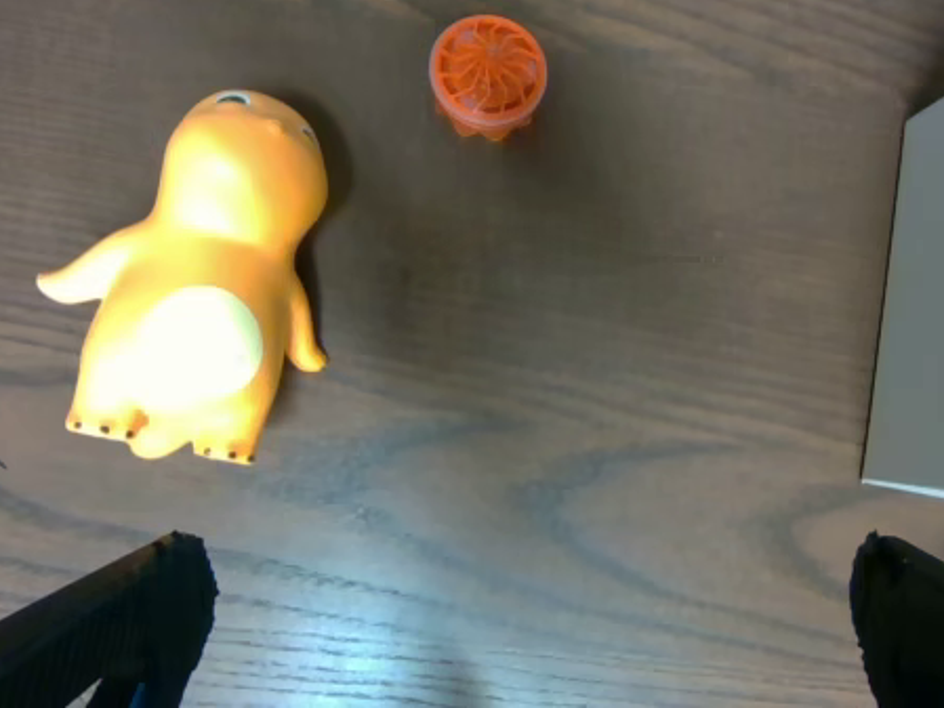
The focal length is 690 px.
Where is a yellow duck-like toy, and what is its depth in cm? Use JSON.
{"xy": [198, 328], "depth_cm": 23.0}
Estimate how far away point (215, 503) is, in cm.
28.3
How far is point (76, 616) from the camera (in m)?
0.07
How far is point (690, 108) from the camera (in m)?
0.33
